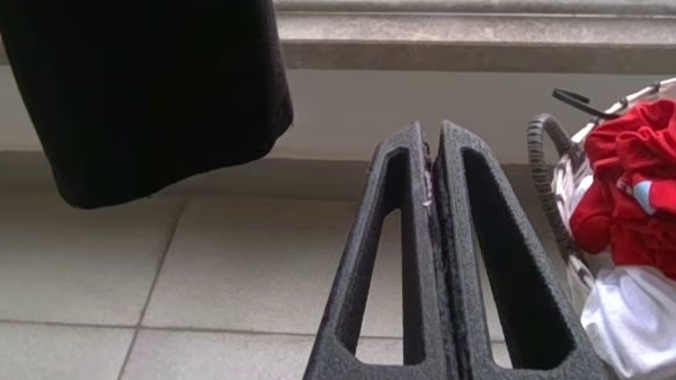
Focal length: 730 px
Query: How far back from the lens is the spot at (19,350)? (Unit: cm) A rough figure will do.
Result: Around 92 centimetres.
Query: How much farther from the viewer is the spot at (332,151) than the spot at (667,359)? (Unit: cm) A rough figure will do.
Result: Around 55 centimetres.
Query: Estimate the distance from the camera to the spot at (79,279). (Unit: cm) A rough figure will do.
Result: Around 99 centimetres.
Query: What's the depth of the spot at (259,117) in this frame? (Unit: cm) A rough figure will do.
Result: Around 34 centimetres.
Query: Give me the range from the camera to the spot at (114,312). (Unit: cm) A rough figure will do.
Result: Around 95 centimetres.
Query: distance from the spot at (19,350) to the spot at (667,359)? (Unit: cm) A rough figure will do.
Result: Around 76 centimetres.
Query: Measure the spot at (259,117) to the spot at (332,151), straight line. (Unit: cm) A rough figure will do.
Result: Around 67 centimetres.
